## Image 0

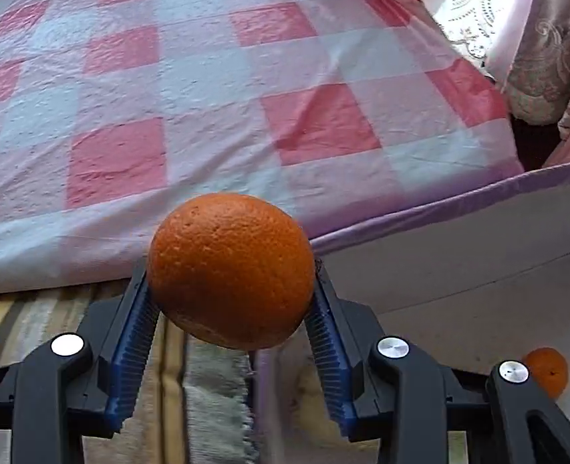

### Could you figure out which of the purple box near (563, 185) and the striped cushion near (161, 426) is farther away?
purple box

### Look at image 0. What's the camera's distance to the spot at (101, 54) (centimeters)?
26.0

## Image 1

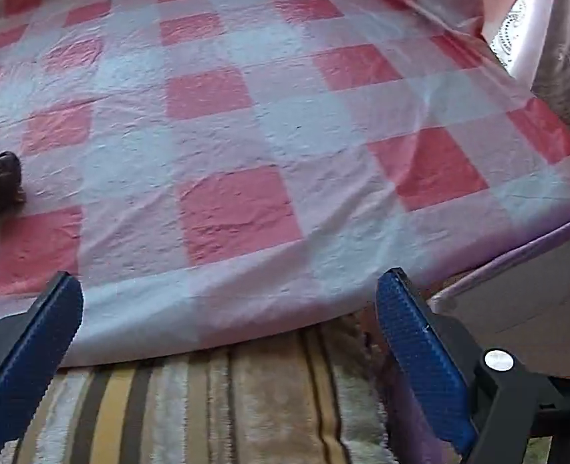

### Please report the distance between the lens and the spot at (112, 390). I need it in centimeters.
15.6

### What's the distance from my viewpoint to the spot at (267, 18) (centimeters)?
34.5

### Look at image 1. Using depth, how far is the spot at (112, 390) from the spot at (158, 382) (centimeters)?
2.0

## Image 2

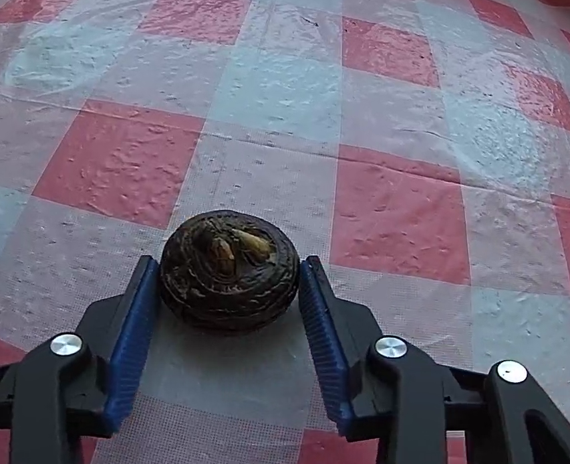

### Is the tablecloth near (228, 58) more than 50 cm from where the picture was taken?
no

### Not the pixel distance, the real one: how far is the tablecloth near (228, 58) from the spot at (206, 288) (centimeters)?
13.0

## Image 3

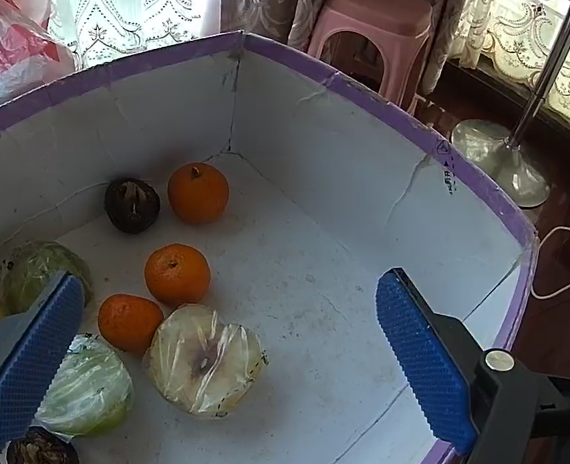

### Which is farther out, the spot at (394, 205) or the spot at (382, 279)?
spot at (394, 205)

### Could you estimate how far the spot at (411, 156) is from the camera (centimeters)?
24.2

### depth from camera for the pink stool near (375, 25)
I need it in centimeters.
91.2

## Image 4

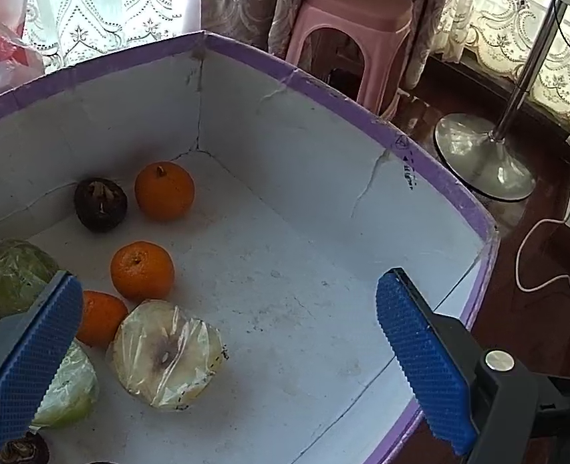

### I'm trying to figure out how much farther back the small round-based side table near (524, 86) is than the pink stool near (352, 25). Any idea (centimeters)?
16.5

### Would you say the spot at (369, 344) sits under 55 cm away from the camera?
yes

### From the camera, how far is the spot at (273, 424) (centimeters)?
23.1

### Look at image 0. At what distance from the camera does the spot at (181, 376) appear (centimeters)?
16.6

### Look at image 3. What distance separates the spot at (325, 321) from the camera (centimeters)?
27.2

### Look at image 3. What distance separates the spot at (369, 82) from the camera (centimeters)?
141.0

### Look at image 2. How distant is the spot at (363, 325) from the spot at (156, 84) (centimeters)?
14.2

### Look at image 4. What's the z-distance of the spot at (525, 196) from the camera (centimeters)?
125.3

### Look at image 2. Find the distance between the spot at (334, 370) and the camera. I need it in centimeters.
8.4

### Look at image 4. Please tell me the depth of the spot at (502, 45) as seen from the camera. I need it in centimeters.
136.5

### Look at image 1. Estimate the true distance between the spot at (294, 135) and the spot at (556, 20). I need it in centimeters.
98.5

